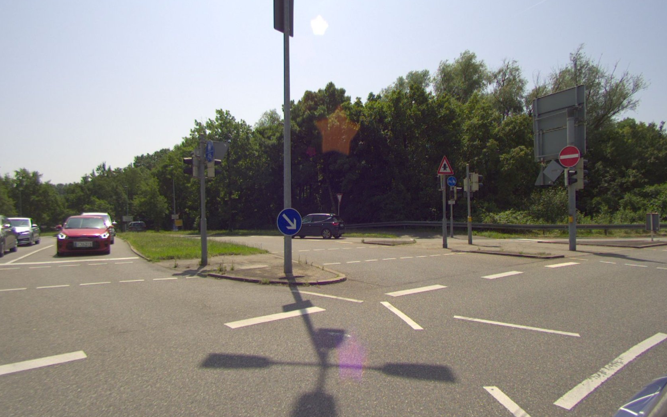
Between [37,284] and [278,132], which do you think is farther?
[278,132]

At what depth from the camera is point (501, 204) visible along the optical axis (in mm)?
32625

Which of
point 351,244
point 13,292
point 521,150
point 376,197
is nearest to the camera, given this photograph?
point 13,292

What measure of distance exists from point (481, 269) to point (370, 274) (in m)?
2.89

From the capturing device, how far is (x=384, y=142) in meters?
31.6

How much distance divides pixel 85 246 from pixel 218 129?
24.8 m

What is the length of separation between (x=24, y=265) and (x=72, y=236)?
2.99 meters

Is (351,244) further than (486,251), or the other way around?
(351,244)

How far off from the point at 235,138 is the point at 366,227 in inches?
548

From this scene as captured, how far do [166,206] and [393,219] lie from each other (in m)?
52.1

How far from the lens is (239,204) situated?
168 feet

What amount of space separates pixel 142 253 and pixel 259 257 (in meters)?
4.51

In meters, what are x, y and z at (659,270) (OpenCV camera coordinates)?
(7.82, 1.43, 9.95)

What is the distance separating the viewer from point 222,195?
4705 cm

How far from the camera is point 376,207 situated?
34.2m

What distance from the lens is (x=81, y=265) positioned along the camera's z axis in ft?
35.9

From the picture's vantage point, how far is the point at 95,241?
13.9 metres

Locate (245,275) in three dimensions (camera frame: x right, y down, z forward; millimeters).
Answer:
(-1903, 1385, 8460)

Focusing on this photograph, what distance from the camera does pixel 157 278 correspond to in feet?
27.9

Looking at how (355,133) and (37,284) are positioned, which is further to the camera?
(355,133)

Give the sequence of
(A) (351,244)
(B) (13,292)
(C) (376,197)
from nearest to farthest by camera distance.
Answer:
(B) (13,292), (A) (351,244), (C) (376,197)

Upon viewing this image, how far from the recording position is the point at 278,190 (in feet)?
137

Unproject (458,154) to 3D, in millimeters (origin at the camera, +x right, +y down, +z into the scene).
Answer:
(9720, -4050, 31601)
